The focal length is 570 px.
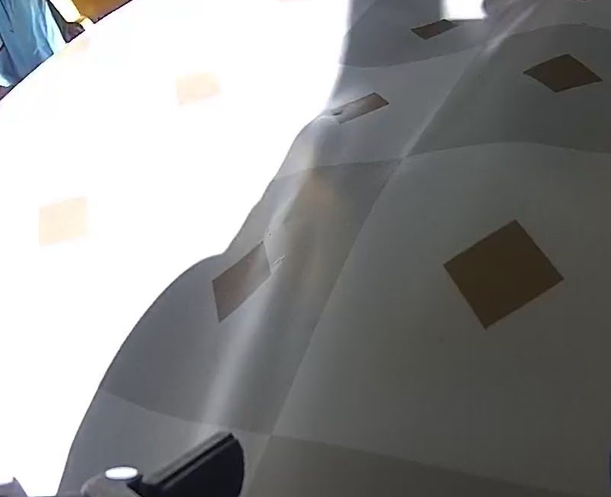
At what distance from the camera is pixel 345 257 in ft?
0.918

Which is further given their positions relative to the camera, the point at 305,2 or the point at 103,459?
the point at 305,2

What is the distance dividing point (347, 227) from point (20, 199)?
10.47 inches

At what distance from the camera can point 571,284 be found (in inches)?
8.16

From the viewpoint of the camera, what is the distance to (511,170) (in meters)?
0.266

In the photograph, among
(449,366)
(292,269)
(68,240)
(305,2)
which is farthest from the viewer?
(305,2)

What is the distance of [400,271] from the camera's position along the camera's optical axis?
252mm

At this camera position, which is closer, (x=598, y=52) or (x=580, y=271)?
(x=580, y=271)

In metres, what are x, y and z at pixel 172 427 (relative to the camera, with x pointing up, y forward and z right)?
(-0.083, 0.258, -0.067)

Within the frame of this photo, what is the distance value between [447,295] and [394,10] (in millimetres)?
398

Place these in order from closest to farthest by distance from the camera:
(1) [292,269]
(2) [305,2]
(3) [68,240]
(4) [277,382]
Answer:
1. (4) [277,382]
2. (1) [292,269]
3. (3) [68,240]
4. (2) [305,2]

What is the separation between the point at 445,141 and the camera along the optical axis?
30.8cm

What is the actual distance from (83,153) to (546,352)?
0.363 meters

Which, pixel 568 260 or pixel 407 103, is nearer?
pixel 568 260

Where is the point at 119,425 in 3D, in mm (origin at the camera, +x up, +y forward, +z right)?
(-87, 270, -98)

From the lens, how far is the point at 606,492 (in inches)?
5.88

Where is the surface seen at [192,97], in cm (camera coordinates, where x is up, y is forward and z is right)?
(12.2, 44.8, -9.5)

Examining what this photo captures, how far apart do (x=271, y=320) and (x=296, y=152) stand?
0.143 metres

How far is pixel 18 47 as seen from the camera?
0.614 meters

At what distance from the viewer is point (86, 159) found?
409mm

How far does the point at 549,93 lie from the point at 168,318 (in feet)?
0.826

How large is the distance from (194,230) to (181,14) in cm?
30.7

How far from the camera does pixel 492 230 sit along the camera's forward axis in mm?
243
